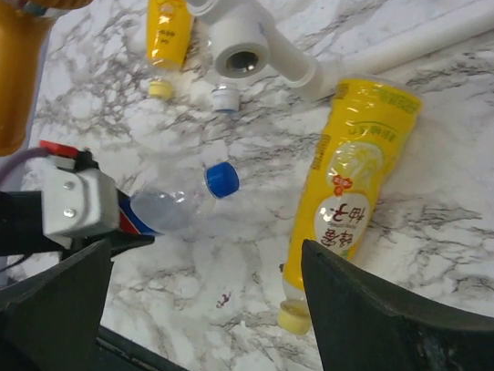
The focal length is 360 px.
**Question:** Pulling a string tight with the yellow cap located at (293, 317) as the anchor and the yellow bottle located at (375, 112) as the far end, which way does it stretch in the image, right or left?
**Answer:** Right

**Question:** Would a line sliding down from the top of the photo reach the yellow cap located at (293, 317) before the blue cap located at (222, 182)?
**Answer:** No

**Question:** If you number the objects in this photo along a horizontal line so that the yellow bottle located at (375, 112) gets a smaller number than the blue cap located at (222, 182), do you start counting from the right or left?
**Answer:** Right

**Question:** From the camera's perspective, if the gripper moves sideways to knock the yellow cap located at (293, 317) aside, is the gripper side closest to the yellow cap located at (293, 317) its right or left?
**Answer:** Right

